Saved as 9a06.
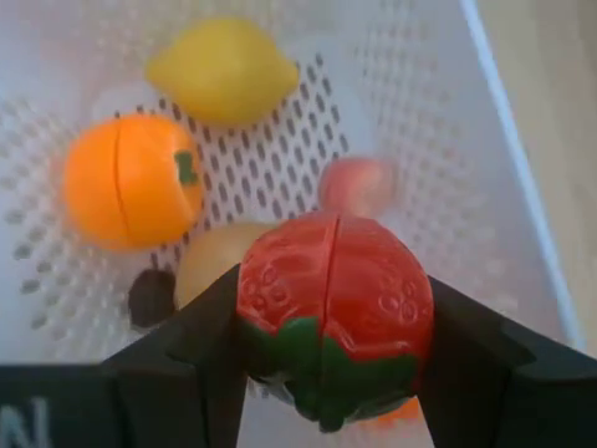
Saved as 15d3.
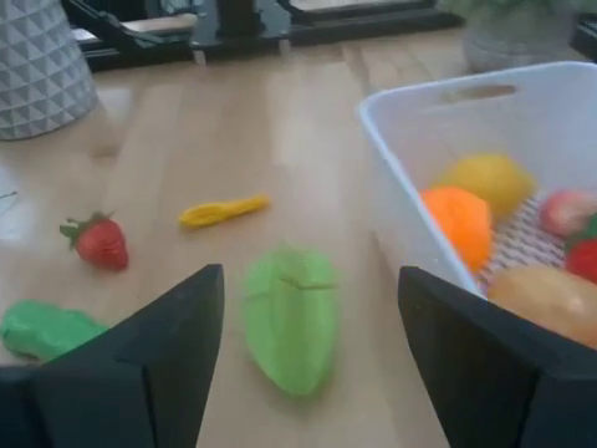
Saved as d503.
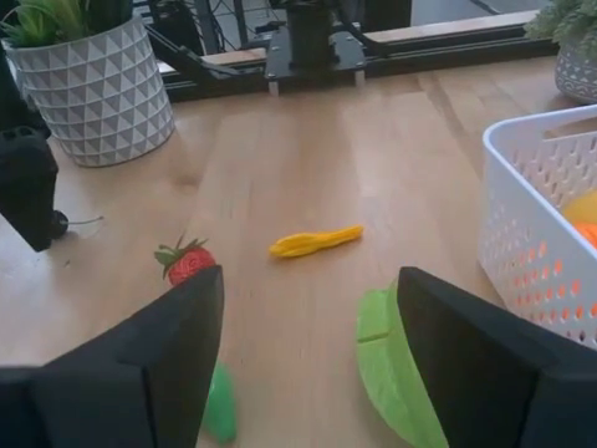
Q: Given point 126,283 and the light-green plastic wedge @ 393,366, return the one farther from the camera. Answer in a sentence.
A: Between point 126,283 and the light-green plastic wedge @ 393,366, the more distant from the lens is point 126,283.
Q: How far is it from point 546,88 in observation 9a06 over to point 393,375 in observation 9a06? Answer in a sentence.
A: Between point 546,88 in observation 9a06 and point 393,375 in observation 9a06, the distance is 19.4 centimetres.
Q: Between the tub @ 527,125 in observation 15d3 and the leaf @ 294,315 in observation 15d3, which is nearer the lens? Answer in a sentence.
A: For the leaf @ 294,315 in observation 15d3 versus the tub @ 527,125 in observation 15d3, closer to the camera is the leaf.
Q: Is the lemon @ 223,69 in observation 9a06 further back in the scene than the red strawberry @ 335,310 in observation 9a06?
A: Yes.
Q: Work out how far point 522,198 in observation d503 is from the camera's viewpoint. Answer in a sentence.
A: Seen from the camera, point 522,198 in observation d503 lies at a depth of 18.5 centimetres.
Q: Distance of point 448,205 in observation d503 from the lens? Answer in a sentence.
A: Point 448,205 in observation d503 has a depth from the camera of 30.9 centimetres.
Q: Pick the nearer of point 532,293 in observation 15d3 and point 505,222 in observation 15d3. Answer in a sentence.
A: For point 532,293 in observation 15d3 versus point 505,222 in observation 15d3, closer to the camera is point 532,293 in observation 15d3.
